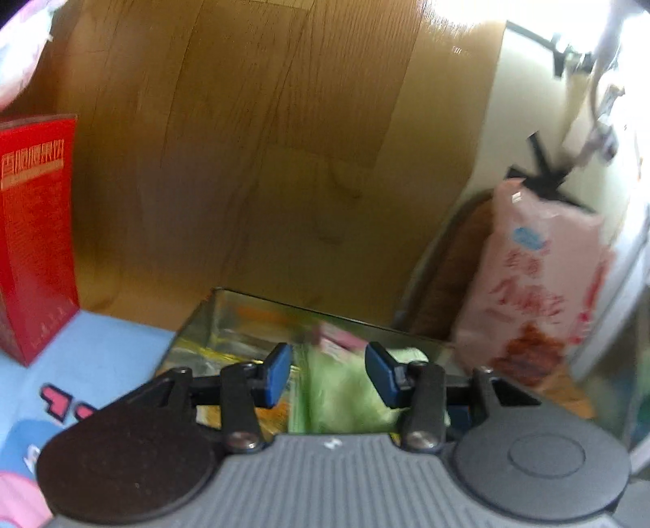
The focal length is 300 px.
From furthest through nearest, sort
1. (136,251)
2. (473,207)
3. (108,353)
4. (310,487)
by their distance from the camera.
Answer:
(473,207) > (136,251) > (108,353) > (310,487)

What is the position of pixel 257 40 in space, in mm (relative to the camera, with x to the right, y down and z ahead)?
(-57, -181, 171)

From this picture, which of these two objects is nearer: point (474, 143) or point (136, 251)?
point (474, 143)

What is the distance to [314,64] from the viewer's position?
0.186 meters

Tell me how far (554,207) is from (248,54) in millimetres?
334

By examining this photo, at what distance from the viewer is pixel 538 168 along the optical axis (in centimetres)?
27.5

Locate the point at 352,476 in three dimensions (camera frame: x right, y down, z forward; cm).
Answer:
(0.4, 3.7, 4.8)

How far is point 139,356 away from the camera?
0.220 meters

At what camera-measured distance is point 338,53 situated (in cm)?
18.3

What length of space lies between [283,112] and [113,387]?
255 millimetres

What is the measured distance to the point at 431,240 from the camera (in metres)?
0.294

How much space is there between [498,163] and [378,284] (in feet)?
0.613

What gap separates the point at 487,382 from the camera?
0.269ft

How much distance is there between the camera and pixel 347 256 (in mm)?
288

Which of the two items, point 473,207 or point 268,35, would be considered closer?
point 268,35

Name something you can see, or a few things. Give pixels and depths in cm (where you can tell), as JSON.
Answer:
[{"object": "red box", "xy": [37, 232]}, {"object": "brown cardboard sheet", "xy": [284, 142], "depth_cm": 21.8}, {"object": "clear bin", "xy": [244, 313]}]

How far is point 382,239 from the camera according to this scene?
11.08 inches

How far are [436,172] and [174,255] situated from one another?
251 millimetres
